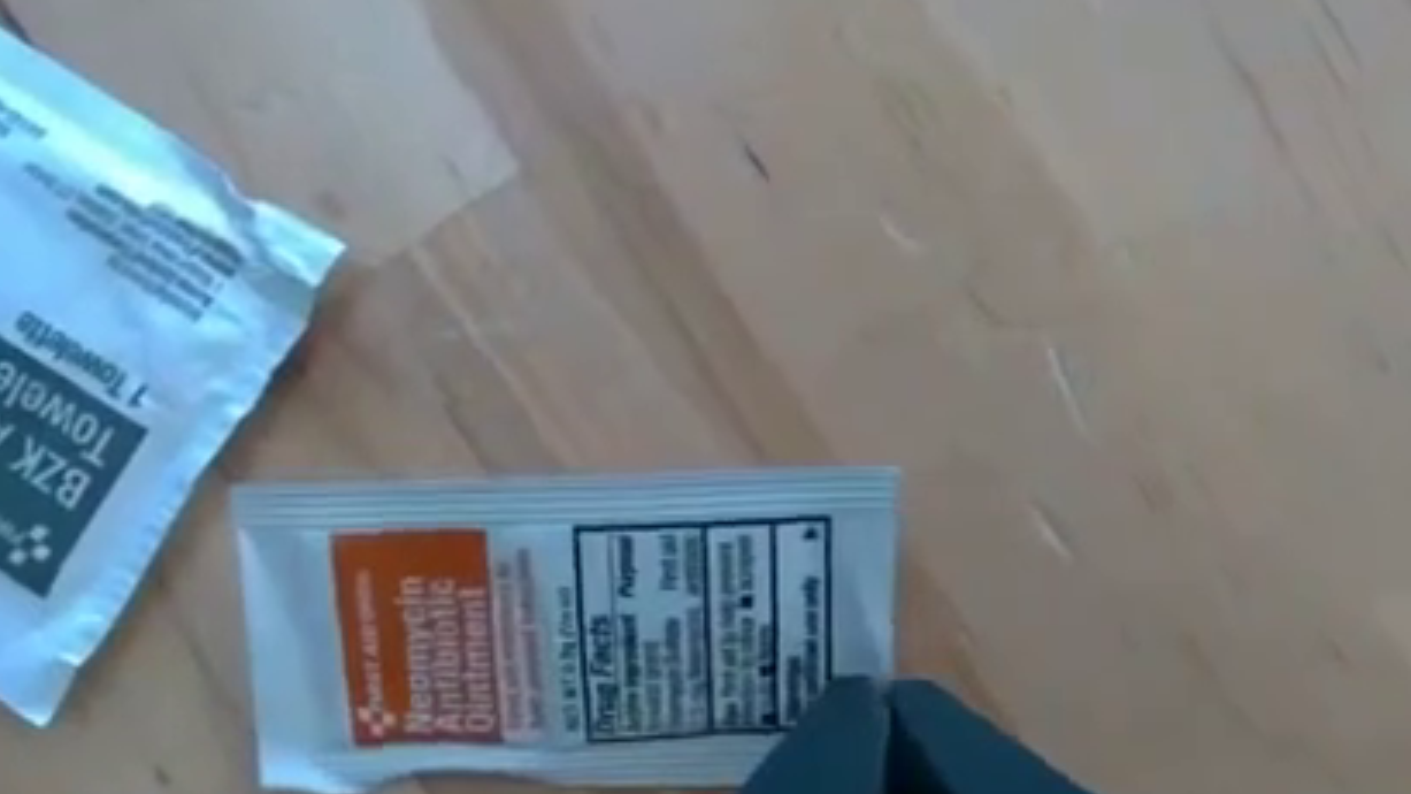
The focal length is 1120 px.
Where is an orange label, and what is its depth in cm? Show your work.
Position in the image: (412, 578)
Opposite edges: (407, 533), (428, 739)
Apparent span = sqrt((428 - 407)**2 + (739 - 533)**2) = 207 px
Real span ~ 2.0 cm
Depth = focal length * real span / apparent span = 1120 * 2.0 / 207 = 10.8 cm
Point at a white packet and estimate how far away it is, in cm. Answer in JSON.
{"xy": [15, 333], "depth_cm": 11.0}
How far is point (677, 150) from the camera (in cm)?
11.1
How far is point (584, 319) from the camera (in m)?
0.110
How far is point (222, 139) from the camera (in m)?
0.112
